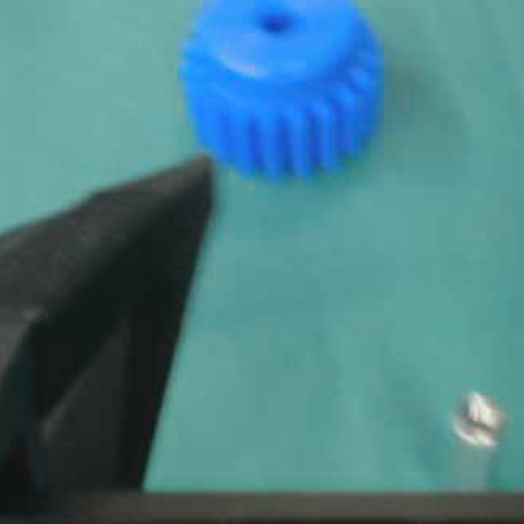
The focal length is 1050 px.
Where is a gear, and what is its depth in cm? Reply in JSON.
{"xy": [279, 68], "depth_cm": 32.0}
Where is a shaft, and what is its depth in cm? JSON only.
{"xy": [478, 416], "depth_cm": 25.8}
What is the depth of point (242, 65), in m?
0.32
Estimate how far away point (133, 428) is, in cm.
12.4
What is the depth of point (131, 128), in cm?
36.1
